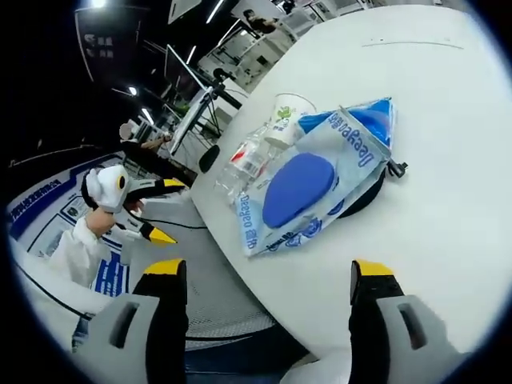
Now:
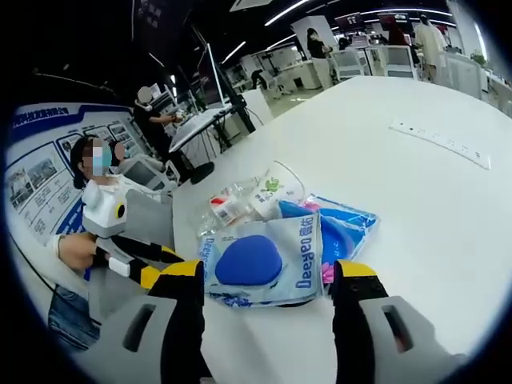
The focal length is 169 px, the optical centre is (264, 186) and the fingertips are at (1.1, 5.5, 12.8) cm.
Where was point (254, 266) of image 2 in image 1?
[304, 184]
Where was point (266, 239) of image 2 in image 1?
[304, 154]
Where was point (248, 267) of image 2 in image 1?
[299, 190]
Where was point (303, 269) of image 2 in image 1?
[356, 150]
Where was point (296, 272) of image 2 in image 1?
[351, 157]
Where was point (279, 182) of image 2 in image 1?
[290, 108]
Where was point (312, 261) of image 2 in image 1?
[360, 136]
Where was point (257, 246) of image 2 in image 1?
[297, 166]
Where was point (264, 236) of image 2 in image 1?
[300, 154]
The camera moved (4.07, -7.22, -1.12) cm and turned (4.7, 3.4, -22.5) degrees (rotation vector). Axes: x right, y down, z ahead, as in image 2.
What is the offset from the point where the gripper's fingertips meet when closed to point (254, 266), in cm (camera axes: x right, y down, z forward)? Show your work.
In image 1: (304, 184)
Lens distortion: too large to triangulate
Estimated depth ≈ 19.2 cm
Right of the camera ≈ -1.3 cm
Down from the camera ≈ 9.8 cm
Offset = (right, down, depth) - fingertips = (-1.3, 9.8, 19.2) - (1.1, 5.5, 12.8) = (-2.4, 4.3, 6.4) cm
Would closing now pinch that exact spot? no
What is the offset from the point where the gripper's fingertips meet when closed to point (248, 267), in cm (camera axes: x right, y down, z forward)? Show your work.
In image 1: (299, 190)
Lens distortion: too large to triangulate
Estimated depth ≈ 19.5 cm
Right of the camera ≈ -2.1 cm
Down from the camera ≈ 10.2 cm
Offset = (right, down, depth) - fingertips = (-2.1, 10.2, 19.5) - (1.1, 5.5, 12.8) = (-3.2, 4.7, 6.7) cm
Would closing now pinch that exact spot? no
